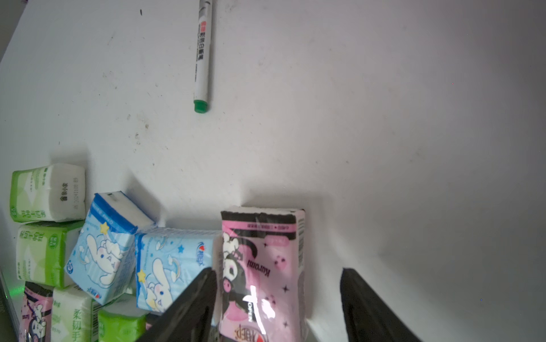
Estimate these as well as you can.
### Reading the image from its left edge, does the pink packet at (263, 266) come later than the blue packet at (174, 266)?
yes

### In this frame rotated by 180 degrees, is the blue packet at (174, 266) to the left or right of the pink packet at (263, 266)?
right

